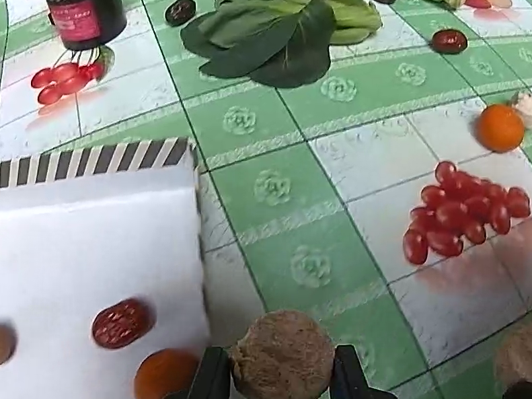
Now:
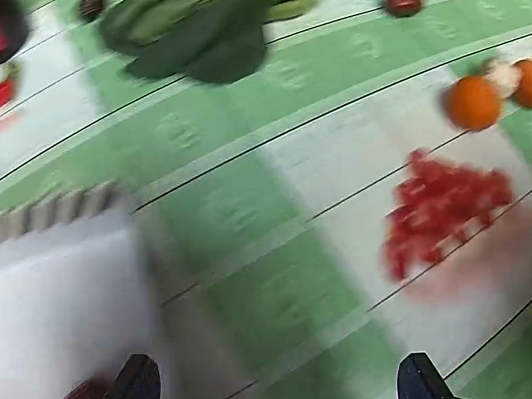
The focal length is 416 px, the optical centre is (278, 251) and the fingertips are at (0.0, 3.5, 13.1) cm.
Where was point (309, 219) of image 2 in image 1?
[342, 203]
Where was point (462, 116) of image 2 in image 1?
[487, 137]
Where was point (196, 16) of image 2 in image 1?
[267, 32]
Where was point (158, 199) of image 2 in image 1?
[214, 170]
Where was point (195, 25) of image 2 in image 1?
[265, 39]
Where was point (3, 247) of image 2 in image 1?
[73, 184]
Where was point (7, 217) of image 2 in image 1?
[82, 154]
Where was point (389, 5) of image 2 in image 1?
[436, 41]
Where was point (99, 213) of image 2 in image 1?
[166, 166]
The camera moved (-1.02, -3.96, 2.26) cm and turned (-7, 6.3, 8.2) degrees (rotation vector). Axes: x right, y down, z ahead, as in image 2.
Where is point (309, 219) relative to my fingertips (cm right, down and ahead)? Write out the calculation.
In image 1: (342, 203)
Lens distortion: small
Without the rotation = (342, 203) rotated by (7, -6.3, -8.2) degrees = (286, 146)
Shift in y = 146 - 219 = -73 px
Pixels from centre = 146 - 251 = -105 px
Depth = (focal length * move down - pixels from centre * move ahead) / shift = (416 * (-3.96) - (-105) * 2.26) / (-73) = (-1647.36 - (-237.3)) / (-73) = -1410.06 / (-73) = 19.3 cm
Right of the camera = (x - centre x) * depth / focal length = (309 - 278) * 19.3 / 416 = 1.4 cm
Down from the camera = (y - centre y) * depth / focal length = (219 - 251) * 19.3 / 416 = -1.5 cm
From the fingertips = (right, down, depth) - fingertips = (1.4, -1.5, 19.3) - (0.0, 3.5, 13.1) = (1.4, -5.0, 6.2) cm
Is that point where the fingertips would close? no
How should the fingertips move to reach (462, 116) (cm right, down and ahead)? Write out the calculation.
In image 1: (487, 137)
Lens distortion: too large to triangulate
Depth by eye: about 20.3 cm
Right of the camera: about 10.1 cm
Down from the camera: about -7.4 cm
From the fingertips = (right, down, depth) - fingertips = (10.1, -7.4, 20.3) - (0.0, 3.5, 13.1) = (10.1, -10.9, 7.2) cm
Is that point where the fingertips would close? no
